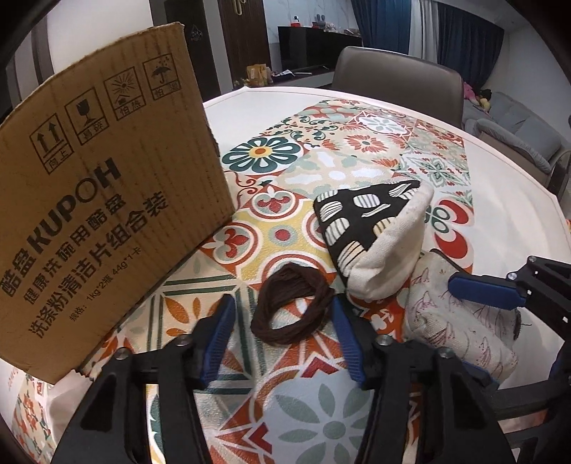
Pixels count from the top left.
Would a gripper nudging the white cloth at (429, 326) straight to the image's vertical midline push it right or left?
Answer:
Left
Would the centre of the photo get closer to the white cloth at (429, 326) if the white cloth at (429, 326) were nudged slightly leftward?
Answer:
Yes
